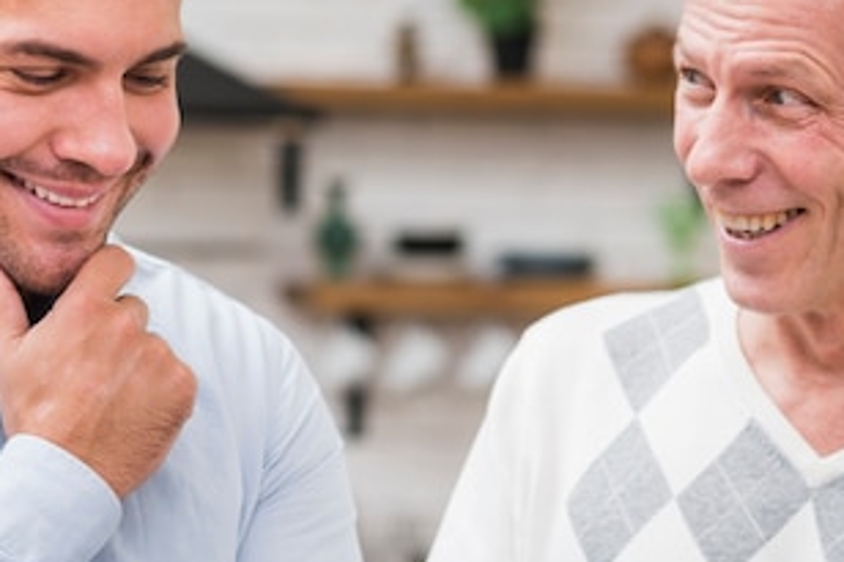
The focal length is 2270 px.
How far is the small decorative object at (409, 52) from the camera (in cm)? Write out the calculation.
Opposite edges: (408, 20), (410, 86)
True size ~ 15.2 cm
Apparent size = sqrt((410 - 408)**2 + (86 - 20)**2) = 66 px
Depth = focal length * true size / apparent size = 2270 * 15.2 / 66 = 522.8 cm
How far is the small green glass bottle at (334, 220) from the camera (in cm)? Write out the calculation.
Opposite edges: (328, 187), (351, 271)
True size ~ 19.8 cm
Apparent size = sqrt((351 - 328)**2 + (271 - 187)**2) = 87 px
Depth = focal length * true size / apparent size = 2270 * 19.8 / 87 = 516.6 cm
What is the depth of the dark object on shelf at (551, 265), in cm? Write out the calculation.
Opposite edges: (497, 264), (594, 264)
True size ~ 22.4 cm
Apparent size = 594 - 497 = 97 px
Depth = focal length * true size / apparent size = 2270 * 22.4 / 97 = 524.2 cm
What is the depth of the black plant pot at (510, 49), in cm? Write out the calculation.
Opposite edges: (512, 29), (512, 80)
True size ~ 12.1 cm
Apparent size = 80 - 29 = 51 px
Depth = focal length * true size / apparent size = 2270 * 12.1 / 51 = 538.6 cm
